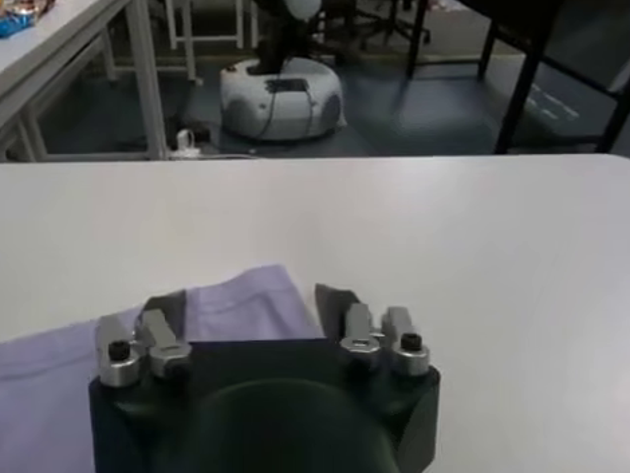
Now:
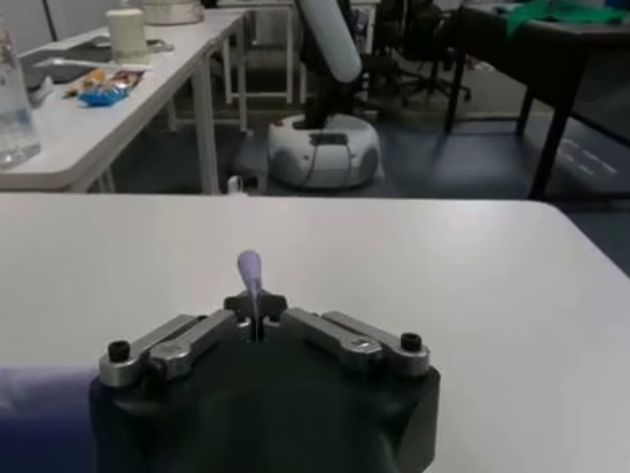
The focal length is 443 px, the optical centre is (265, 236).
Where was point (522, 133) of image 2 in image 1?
[483, 76]
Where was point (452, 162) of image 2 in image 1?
[415, 109]
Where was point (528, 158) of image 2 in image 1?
[492, 104]
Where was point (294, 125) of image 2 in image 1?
[248, 70]
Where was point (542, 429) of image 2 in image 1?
out of view
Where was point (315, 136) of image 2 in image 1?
[272, 82]
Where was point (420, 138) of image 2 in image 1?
[381, 84]
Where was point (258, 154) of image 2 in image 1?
[209, 105]
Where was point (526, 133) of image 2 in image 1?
[487, 76]
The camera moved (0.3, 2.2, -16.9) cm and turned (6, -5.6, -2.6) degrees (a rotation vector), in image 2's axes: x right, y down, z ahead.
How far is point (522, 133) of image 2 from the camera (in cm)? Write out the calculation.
Match in image 1: (483, 76)
Lens distortion: small
With the camera's turn undone = (483, 76) rotated by (-6, 5.6, 2.6) degrees = (538, 131)
Disparity in x = 538 − 522 = 16 px
Pixels from centre = 538 − 265 = 273 px
Depth = (focal length × move right − pixels from centre × move ahead) ÷ disparity = (443 × 0.3 − 273 × (-16.9)) ÷ 16 = (132.9 − (-4613.7)) ÷ 16 = 4746.6 ÷ 16 = 296.7 cm
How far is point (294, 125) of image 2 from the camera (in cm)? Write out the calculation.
Match in image 1: (248, 70)
Lens distortion: small
With the camera's turn undone = (248, 70) rotated by (-6, 5.6, 2.6) degrees = (298, 121)
Disparity in x = 298 − 294 = 4 px, too small to triangulate
Estimated depth ≈ 239.3 cm
